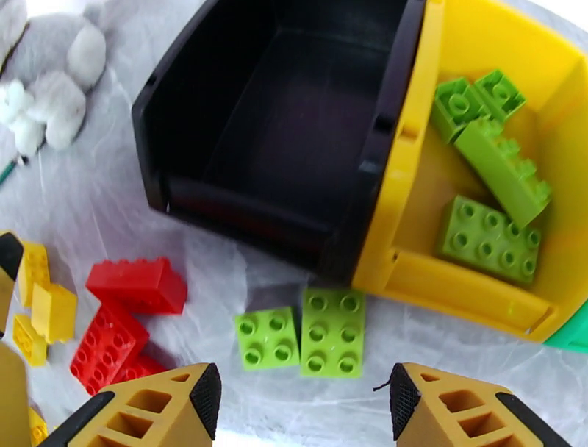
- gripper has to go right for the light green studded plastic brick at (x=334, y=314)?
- Yes.
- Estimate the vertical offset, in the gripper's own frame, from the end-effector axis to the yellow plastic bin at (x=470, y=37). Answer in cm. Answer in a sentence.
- In the tool frame, the up-or-down offset from the tool line to the yellow plastic bin is 12.6 centimeters up.
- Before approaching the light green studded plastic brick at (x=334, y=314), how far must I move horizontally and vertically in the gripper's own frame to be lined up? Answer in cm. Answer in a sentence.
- The alignment correction needed for the light green studded plastic brick at (x=334, y=314) in the tool frame is 1.4 centimeters to the right and 2.4 centimeters down.
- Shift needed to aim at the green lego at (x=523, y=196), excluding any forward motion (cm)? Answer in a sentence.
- The sideways and vertical offset from the gripper's axis to the green lego at (x=523, y=196) is 11.3 centimeters to the right and 3.9 centimeters up.
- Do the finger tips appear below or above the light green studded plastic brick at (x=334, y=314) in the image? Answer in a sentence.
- In the image, the finger tips are below the light green studded plastic brick at (x=334, y=314).
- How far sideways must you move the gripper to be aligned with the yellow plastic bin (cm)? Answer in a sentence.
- The left/right displacement of the yellow plastic bin relative to the tool tip is 11.1 centimeters to the right.
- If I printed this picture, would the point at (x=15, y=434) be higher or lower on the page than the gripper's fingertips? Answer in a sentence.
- In the picture, the point at (x=15, y=434) appears lower than the gripper's fingertips.
